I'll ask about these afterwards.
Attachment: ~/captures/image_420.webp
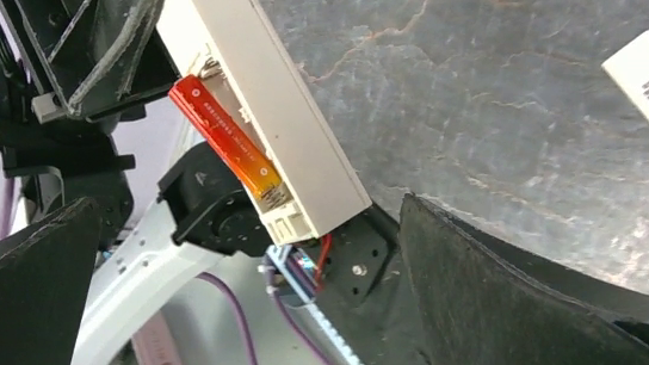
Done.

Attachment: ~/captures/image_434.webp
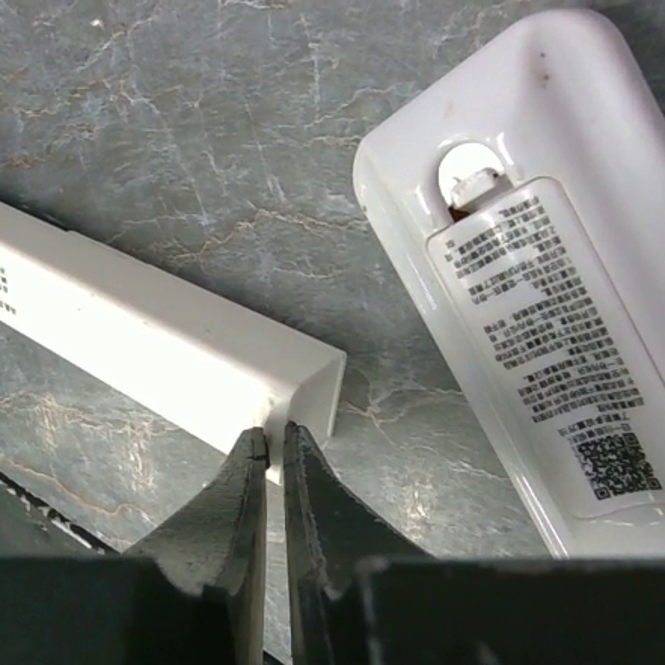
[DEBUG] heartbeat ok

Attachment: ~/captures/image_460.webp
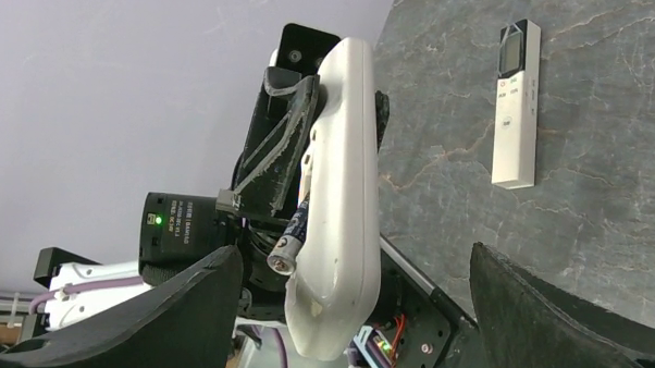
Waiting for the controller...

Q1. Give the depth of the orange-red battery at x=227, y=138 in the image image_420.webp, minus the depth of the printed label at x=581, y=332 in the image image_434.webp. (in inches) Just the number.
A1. 2

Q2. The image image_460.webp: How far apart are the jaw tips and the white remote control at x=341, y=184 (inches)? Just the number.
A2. 1

